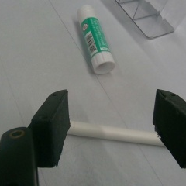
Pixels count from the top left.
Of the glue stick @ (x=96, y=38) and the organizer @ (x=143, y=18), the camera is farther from the organizer.
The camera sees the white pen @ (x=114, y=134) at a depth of 16.2 cm.
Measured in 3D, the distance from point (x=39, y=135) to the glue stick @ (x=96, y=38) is 15.4 cm.
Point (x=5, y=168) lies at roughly 5.1 cm from the camera.
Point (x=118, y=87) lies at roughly 20.0 cm from the camera.
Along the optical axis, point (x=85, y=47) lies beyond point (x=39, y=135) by 15.2 cm.
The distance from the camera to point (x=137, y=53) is 22.9 cm.
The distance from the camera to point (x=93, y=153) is 16.1 cm.
